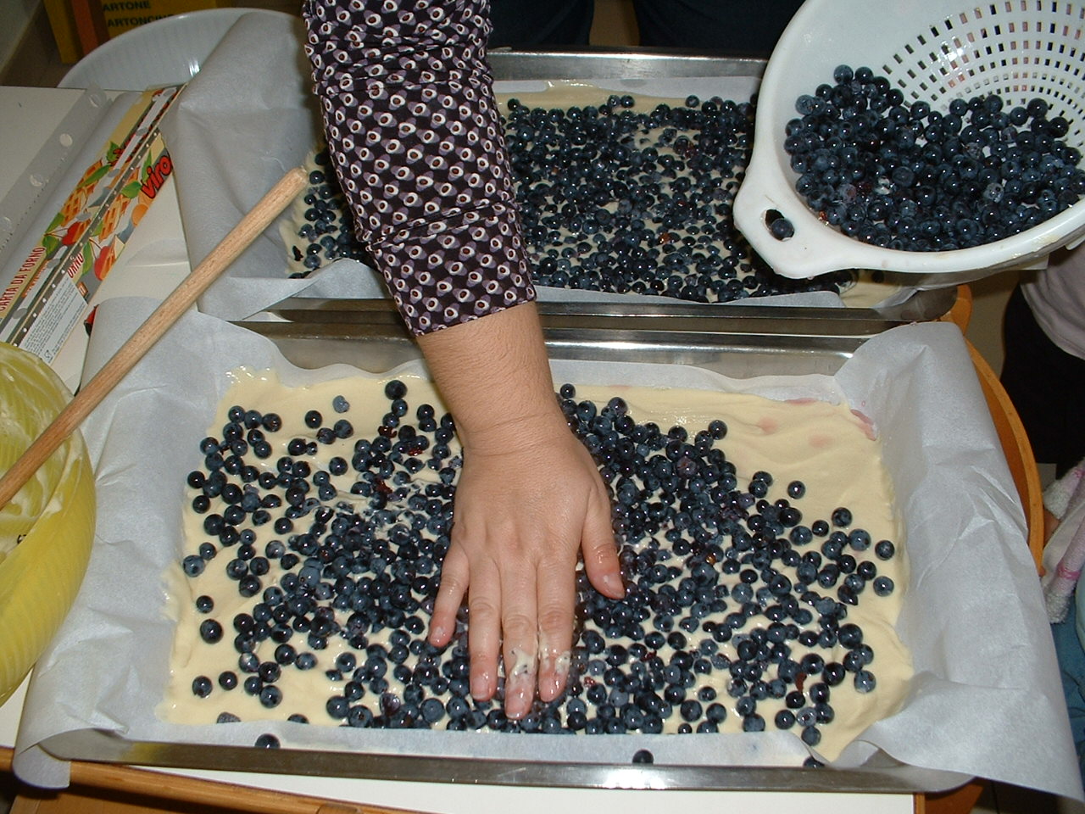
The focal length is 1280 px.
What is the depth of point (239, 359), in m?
0.75
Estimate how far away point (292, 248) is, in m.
0.84
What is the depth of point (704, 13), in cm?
86.5
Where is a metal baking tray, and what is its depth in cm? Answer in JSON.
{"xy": [562, 339], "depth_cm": 73.4}
